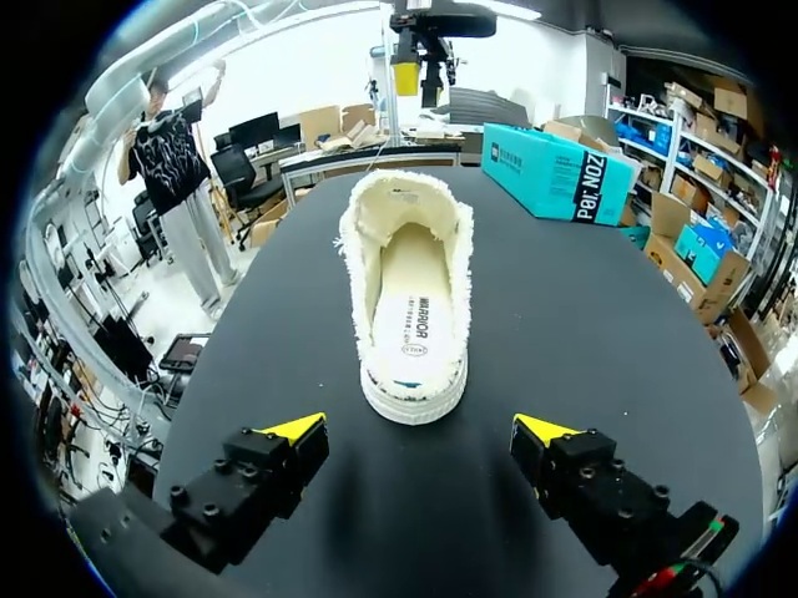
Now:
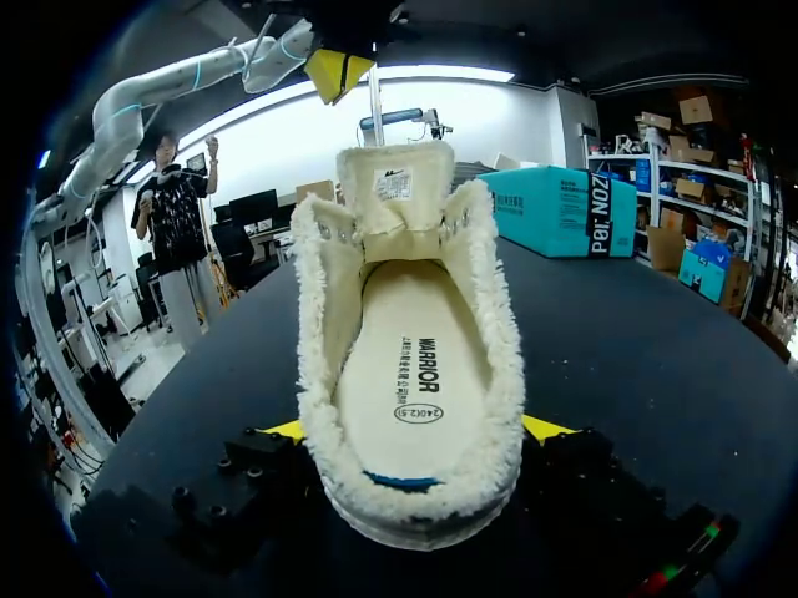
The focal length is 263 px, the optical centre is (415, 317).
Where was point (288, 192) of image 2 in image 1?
[291, 113]
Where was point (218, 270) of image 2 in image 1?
[219, 195]
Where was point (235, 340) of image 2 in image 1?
[276, 283]
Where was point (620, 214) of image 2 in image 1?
[610, 189]
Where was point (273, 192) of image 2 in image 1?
[275, 115]
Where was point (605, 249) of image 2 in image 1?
[590, 216]
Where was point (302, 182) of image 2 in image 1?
[307, 107]
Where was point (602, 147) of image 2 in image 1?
[625, 101]
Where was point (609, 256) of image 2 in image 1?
[593, 222]
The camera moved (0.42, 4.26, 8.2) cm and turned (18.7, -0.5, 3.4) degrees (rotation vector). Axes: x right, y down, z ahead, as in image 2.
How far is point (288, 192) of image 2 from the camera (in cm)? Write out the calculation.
In image 1: (291, 113)
Lens distortion: too large to triangulate
Estimated depth ≈ 266.4 cm
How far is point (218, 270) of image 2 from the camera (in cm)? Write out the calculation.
In image 1: (219, 195)
Lens distortion: too large to triangulate
Estimated depth ≈ 222.6 cm
